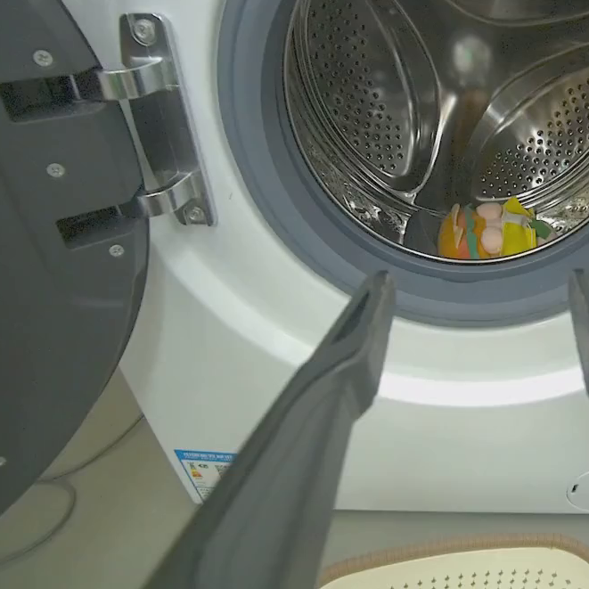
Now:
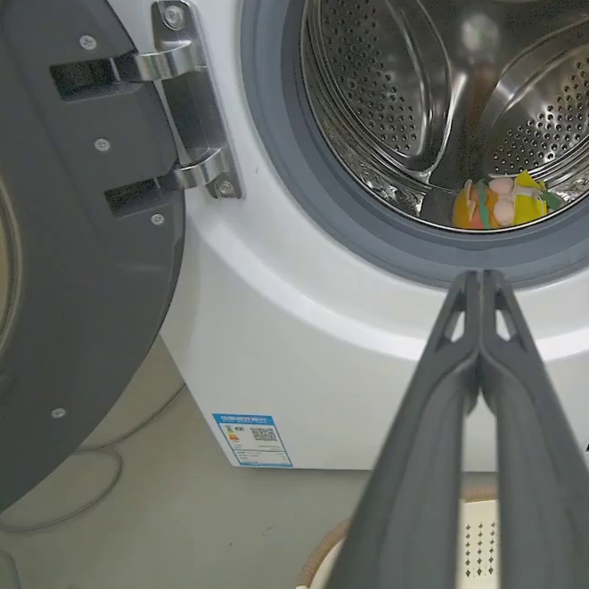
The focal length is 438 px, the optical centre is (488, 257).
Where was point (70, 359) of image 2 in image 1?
[13, 402]
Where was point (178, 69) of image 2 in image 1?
[147, 88]
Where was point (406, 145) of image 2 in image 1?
[392, 165]
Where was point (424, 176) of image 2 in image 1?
[409, 197]
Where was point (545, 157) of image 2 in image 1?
[534, 181]
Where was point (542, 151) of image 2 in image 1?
[530, 175]
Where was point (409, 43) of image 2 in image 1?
[398, 61]
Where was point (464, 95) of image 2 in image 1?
[453, 117]
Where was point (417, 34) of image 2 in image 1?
[407, 53]
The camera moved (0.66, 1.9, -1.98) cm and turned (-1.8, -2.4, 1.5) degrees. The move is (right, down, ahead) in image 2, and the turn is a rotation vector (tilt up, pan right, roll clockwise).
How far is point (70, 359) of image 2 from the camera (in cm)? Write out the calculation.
Same point in image 1: (13, 402)
Lens distortion: too large to triangulate
Estimated depth ~ 28.9 cm
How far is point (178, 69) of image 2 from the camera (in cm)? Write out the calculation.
Same point in image 1: (147, 88)
Lens distortion: too large to triangulate
Estimated depth ~ 28.1 cm
